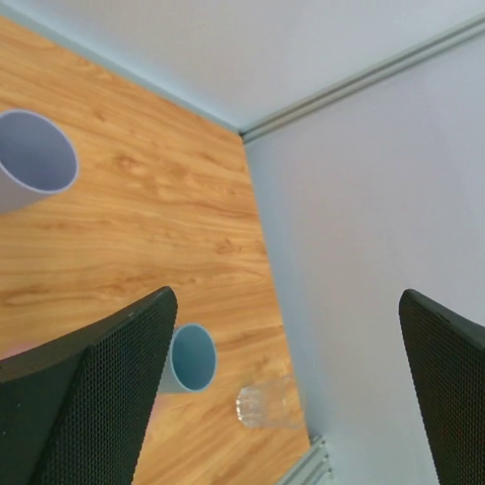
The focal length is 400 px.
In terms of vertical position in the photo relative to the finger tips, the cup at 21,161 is further up.
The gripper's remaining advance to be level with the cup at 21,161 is 238 mm.
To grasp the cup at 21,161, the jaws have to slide left.
